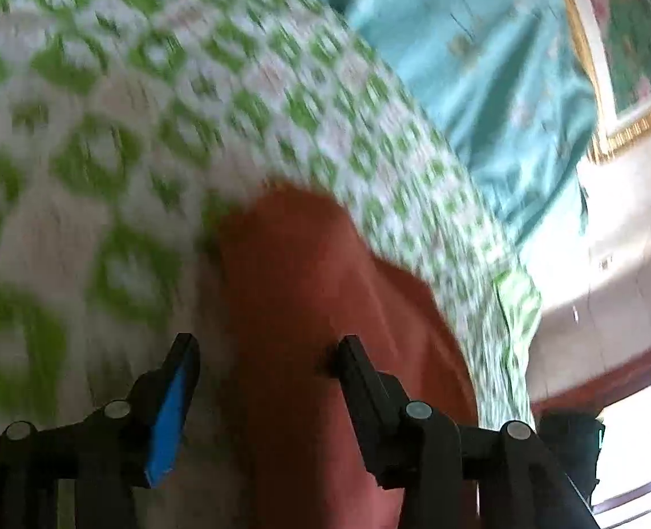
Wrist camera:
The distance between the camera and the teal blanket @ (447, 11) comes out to 31.9 cm.
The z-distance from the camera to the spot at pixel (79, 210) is 11.6 cm.
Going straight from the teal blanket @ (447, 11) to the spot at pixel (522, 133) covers 23.5 cm.
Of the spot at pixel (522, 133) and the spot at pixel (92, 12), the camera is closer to the spot at pixel (92, 12).
